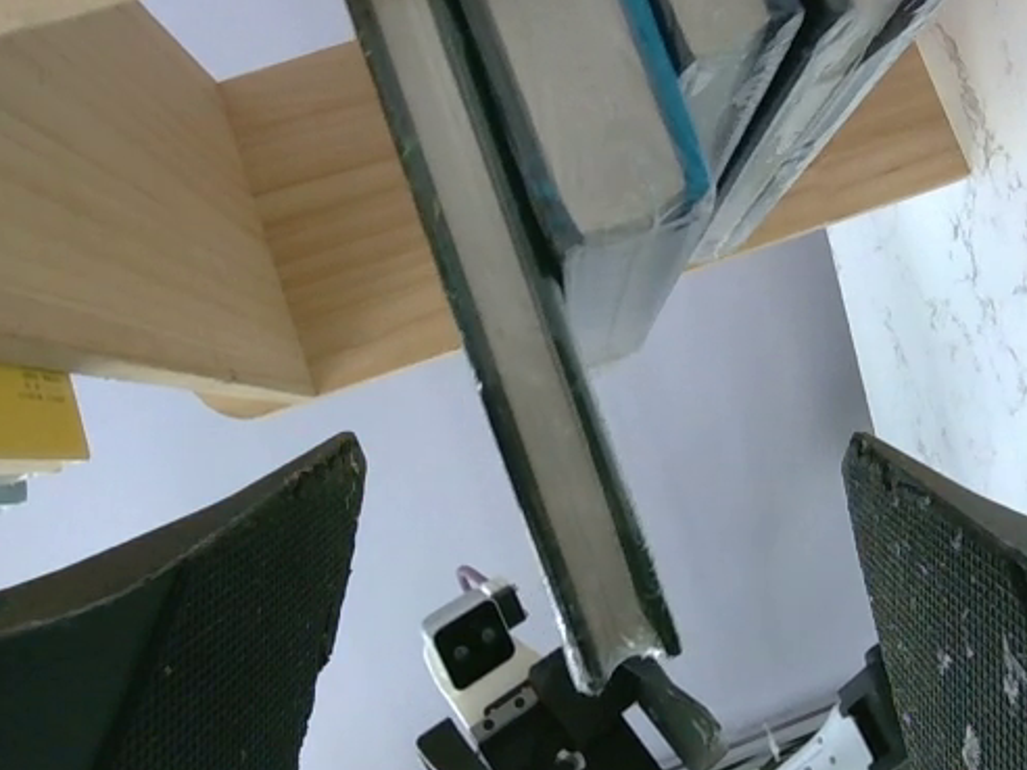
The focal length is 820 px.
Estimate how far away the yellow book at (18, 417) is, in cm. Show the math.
True span ≈ 2.9 cm
Opposite edges: (18, 368), (18, 472)
Span in the image = 472 − 368 = 104 px
Distance from the camera = focal length × true span ÷ span in the image = 820 × 2.9 ÷ 104 = 22.9 cm
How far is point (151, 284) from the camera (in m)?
0.298
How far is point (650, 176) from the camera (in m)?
0.110
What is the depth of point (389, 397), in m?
0.795
